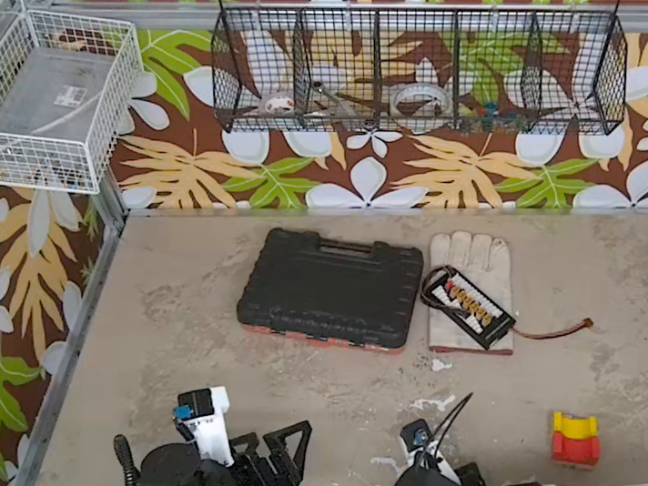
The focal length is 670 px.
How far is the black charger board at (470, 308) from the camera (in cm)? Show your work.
Opposite edges: (440, 278), (501, 339)
Actual size ≈ 13.8 cm
Size in pixels = √((501 - 440)² + (339 - 278)²) = 86 px
Depth = focal length · actual size / size in pixels = 670 · 13.8 / 86 = 107.5 cm
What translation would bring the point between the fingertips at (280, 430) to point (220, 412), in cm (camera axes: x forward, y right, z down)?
-8.3, -5.3, -3.8
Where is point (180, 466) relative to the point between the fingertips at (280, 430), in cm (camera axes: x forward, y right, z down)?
-18.6, -6.4, -0.6
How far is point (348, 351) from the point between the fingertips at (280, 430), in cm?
21.5
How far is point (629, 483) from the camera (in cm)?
91.4
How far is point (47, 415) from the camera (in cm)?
102.7
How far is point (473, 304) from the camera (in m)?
1.057
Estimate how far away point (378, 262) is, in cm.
109.0
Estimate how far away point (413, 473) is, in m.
0.688
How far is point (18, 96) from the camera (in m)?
0.872
